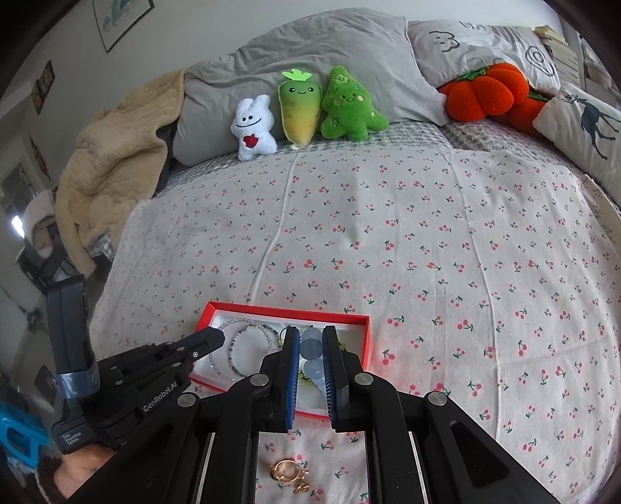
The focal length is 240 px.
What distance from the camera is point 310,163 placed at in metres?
0.42

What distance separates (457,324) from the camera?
21.9 cm

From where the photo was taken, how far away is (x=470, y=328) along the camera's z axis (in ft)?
0.69

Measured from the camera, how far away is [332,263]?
0.980 feet

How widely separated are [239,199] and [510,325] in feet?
1.56

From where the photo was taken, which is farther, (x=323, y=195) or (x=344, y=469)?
(x=323, y=195)

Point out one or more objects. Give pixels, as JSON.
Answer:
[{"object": "orange pumpkin cushion", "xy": [488, 93]}, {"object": "beige blanket", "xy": [113, 162]}, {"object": "deer pillow", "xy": [585, 123]}]

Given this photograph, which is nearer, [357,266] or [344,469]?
[344,469]

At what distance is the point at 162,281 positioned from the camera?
0.39 metres

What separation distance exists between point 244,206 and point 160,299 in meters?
0.23

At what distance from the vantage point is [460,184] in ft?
1.03

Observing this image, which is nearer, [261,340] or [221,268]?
[261,340]

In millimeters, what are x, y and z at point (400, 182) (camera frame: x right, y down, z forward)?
(142, -144, 345)

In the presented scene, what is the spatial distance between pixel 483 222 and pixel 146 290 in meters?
0.60

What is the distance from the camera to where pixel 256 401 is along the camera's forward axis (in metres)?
0.07

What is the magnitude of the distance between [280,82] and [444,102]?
0.48 metres

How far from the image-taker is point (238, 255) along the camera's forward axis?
36.2cm

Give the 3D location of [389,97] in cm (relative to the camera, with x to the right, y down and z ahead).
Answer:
(20.6, -46.5, 48.5)
